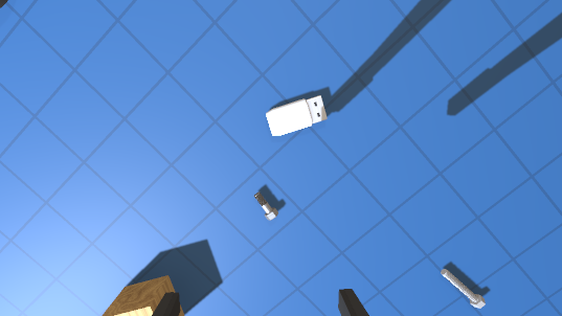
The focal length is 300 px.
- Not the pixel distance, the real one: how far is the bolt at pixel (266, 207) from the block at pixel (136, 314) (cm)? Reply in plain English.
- Measured in 3D, the distance from the bolt at pixel (266, 207) to the block at pixel (136, 314) is 12.5 cm.
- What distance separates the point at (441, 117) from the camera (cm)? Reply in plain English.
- Relative to the camera, the point at (441, 117) sits at a depth of 24.0 cm.
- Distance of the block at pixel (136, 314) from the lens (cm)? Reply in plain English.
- The camera's distance to the block at pixel (136, 314) comes out to 21.5 cm.
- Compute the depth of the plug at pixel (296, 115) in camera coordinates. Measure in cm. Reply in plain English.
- The depth at the plug at pixel (296, 115) is 22.6 cm.
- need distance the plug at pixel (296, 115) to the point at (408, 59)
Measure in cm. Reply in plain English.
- The segment joining the plug at pixel (296, 115) and the point at (408, 59) has a length of 9.1 cm.
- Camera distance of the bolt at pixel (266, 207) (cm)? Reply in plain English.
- The camera's distance to the bolt at pixel (266, 207) comes out to 23.9 cm.
